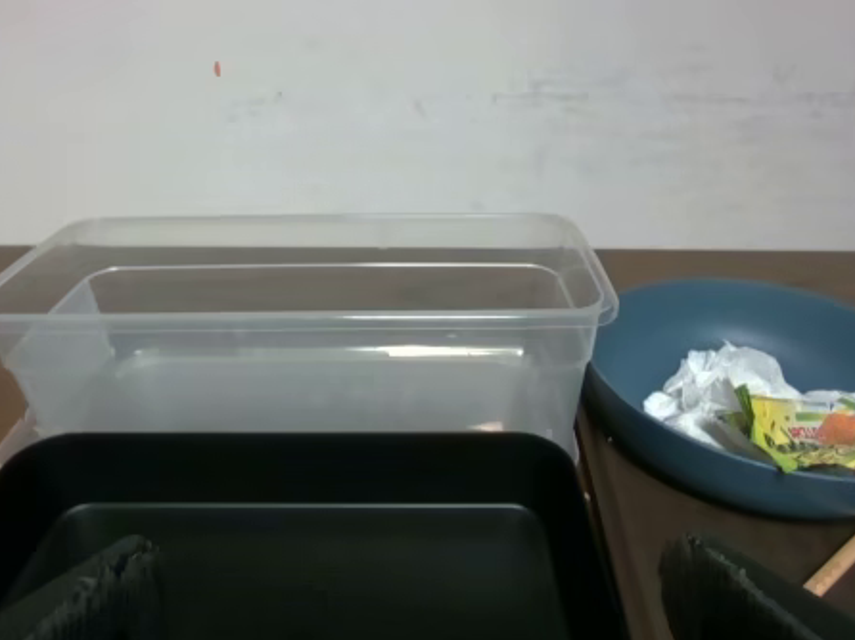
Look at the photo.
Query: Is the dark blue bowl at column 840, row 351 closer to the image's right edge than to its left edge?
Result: yes
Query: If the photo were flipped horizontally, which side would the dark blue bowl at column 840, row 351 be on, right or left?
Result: left
